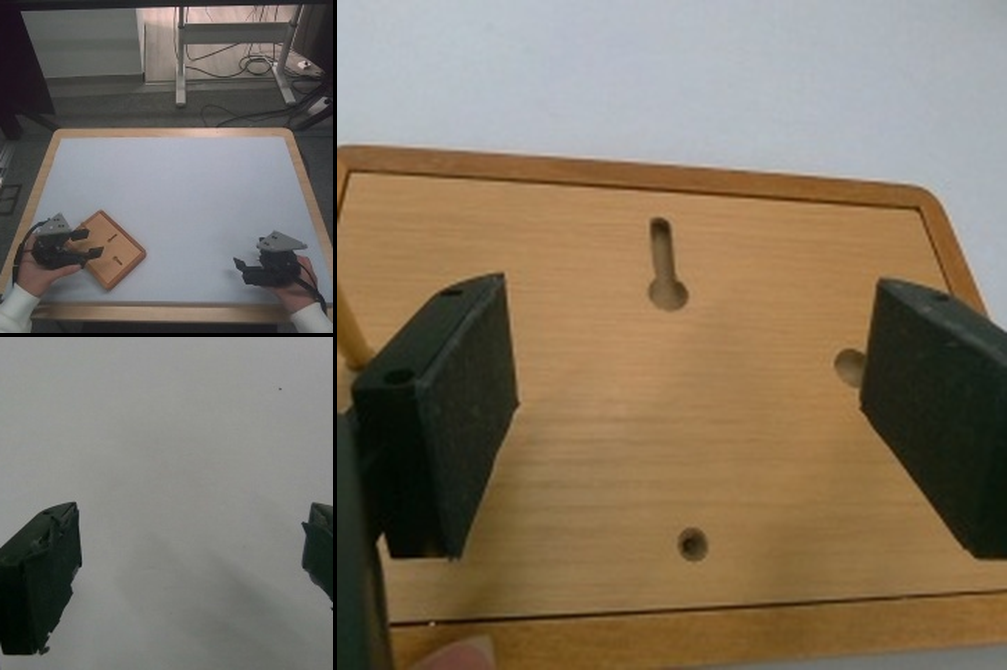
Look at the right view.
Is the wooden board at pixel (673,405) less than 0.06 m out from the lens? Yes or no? no
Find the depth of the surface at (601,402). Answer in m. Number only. 0.129
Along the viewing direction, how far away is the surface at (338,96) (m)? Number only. 0.185
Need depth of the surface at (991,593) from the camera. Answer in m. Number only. 0.124
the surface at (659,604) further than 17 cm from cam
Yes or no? no
